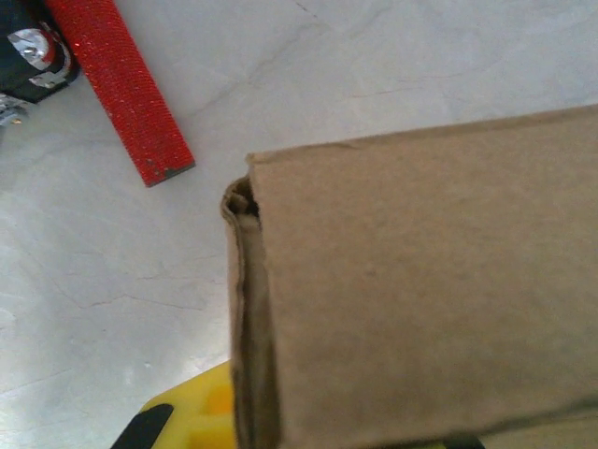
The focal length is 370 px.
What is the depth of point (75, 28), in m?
0.22
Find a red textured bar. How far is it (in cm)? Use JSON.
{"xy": [92, 25], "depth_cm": 22.2}
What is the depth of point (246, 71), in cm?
27.5
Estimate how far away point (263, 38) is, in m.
0.27
